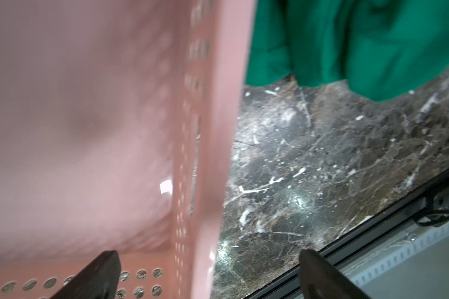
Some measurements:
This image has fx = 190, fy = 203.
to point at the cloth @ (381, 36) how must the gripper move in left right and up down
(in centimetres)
8.0 cm right / 9.4 cm up
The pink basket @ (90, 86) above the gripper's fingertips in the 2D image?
yes
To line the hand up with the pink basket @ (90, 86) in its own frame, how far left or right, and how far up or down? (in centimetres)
8.1 cm left / 6.7 cm up
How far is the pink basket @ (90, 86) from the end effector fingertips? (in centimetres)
12.9 cm
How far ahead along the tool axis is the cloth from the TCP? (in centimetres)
3.8 cm
